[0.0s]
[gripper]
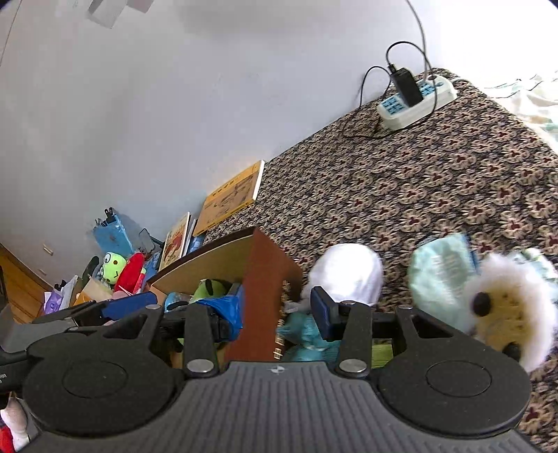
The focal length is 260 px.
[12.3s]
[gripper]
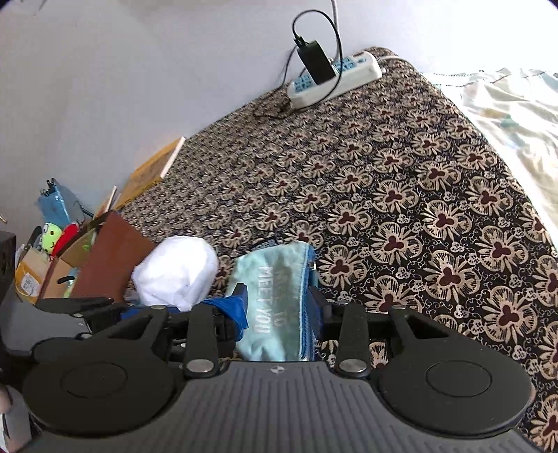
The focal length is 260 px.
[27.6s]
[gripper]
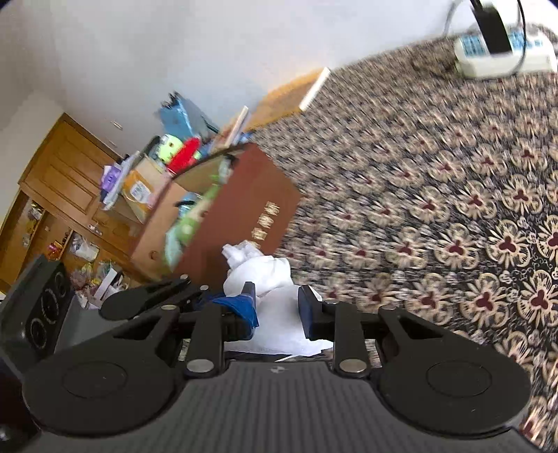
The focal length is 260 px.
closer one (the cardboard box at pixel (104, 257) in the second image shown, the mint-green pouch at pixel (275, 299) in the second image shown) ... The mint-green pouch
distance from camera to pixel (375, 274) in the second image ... 188 millimeters
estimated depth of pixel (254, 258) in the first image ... 309 millimeters
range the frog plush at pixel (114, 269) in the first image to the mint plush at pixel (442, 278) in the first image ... 1060 millimeters
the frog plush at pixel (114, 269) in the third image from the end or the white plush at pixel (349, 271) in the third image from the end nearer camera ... The white plush
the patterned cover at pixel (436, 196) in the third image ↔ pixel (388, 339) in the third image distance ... 209 millimeters
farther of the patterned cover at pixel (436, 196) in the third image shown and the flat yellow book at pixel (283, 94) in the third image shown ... The flat yellow book
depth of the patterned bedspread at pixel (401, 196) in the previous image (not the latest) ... 217 millimeters
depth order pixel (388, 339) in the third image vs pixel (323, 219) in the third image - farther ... Pixel (323, 219) in the third image
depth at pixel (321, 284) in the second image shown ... 210 millimeters
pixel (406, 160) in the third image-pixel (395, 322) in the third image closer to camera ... Pixel (395, 322) in the third image
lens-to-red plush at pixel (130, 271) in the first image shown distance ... 861 millimeters
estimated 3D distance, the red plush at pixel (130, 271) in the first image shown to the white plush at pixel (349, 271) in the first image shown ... 874 millimeters
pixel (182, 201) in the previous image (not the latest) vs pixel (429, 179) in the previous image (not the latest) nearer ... Pixel (429, 179) in the previous image (not the latest)
